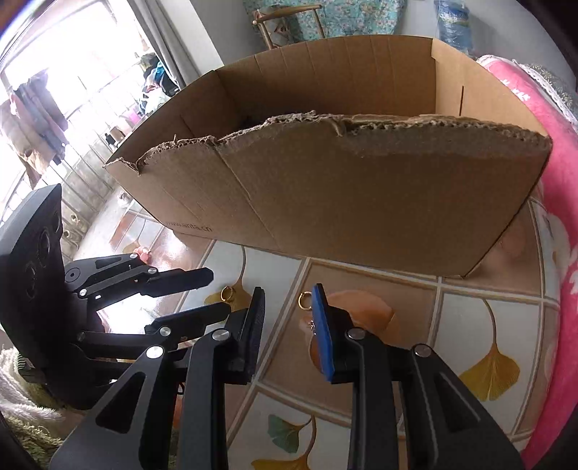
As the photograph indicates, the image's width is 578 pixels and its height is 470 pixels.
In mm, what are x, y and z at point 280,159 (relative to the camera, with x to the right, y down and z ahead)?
(-3, -32, 85)

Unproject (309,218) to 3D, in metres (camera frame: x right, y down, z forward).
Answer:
(0.012, -0.011, 0.118)

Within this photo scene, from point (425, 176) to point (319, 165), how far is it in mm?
41

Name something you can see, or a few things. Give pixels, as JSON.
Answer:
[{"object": "pink floral blanket", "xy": [563, 152]}, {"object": "small trinket", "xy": [311, 325]}]

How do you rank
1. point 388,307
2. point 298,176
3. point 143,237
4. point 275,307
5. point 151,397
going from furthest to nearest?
point 143,237, point 275,307, point 388,307, point 298,176, point 151,397

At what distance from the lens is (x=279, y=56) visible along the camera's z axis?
20.9cm

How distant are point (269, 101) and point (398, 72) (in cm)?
18.1

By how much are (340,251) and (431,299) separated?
0.233 feet

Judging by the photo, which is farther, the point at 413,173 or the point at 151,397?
the point at 413,173

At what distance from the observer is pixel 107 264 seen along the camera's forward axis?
0.139 m

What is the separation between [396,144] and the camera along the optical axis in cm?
6.0

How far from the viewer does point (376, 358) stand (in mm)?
62

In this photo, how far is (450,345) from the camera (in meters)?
0.098

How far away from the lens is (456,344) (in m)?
0.096

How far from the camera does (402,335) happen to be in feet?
0.374

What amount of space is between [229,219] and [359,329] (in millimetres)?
113

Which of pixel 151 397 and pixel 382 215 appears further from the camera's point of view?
pixel 382 215

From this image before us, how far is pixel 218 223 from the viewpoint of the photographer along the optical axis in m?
0.165
